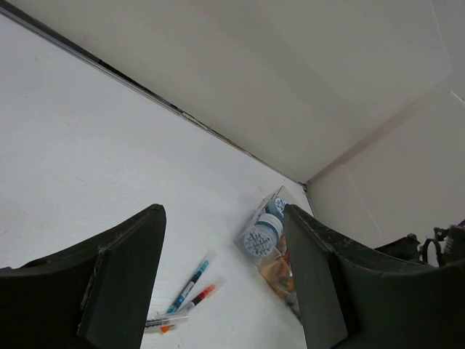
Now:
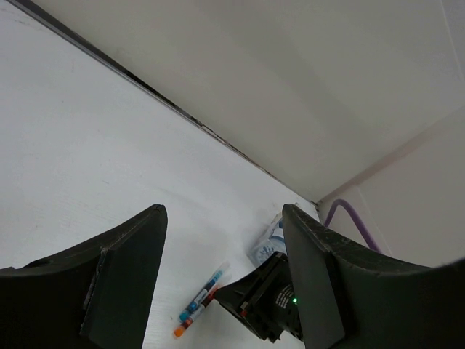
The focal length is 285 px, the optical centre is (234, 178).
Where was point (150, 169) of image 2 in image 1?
[127, 162]
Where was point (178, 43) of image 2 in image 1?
[149, 27]
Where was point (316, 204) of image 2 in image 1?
[304, 185]
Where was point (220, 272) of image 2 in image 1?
[206, 262]
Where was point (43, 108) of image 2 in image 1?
[5, 105]
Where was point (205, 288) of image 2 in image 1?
[191, 280]
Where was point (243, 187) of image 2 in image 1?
[227, 174]
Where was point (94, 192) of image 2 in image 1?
[68, 190]
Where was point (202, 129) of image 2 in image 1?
[182, 115]
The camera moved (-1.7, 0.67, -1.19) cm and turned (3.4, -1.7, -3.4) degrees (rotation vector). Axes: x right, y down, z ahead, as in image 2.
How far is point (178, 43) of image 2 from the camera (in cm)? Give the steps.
Same point in image 1: (149, 27)
Lens distortion: small
Corrected for the turn = (149, 27) rotated by (-3.4, 1.7, 3.4) degrees = (169, 45)
Disparity in x = 169 - 178 = -9 px, too small to triangulate
Estimated depth ≈ 59.5 cm
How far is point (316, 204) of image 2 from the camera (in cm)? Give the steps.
Same point in image 1: (304, 185)
Lens distortion: small
Corrected for the turn = (304, 185) rotated by (-3.4, 1.7, 3.4) degrees = (312, 207)
Disparity in x = 312 - 316 = -4 px, too small to triangulate
Estimated depth ≈ 107.9 cm
